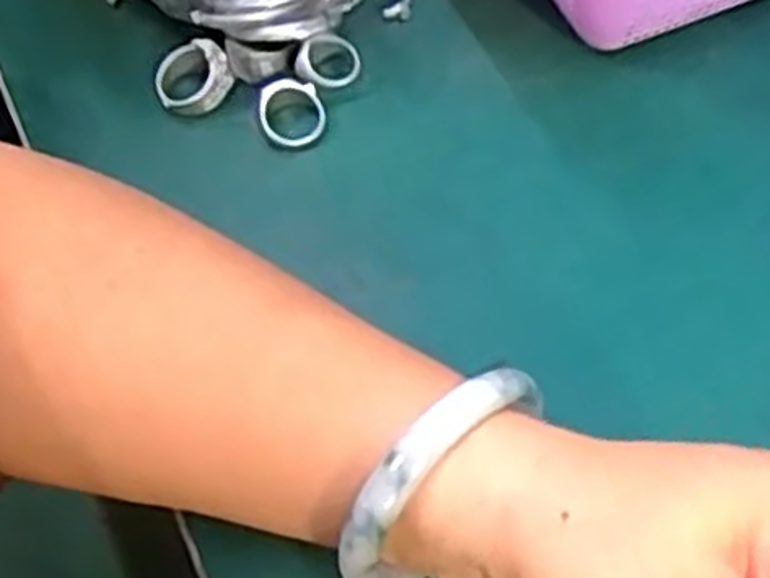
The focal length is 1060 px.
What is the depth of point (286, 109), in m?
0.38
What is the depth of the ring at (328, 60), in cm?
39.1
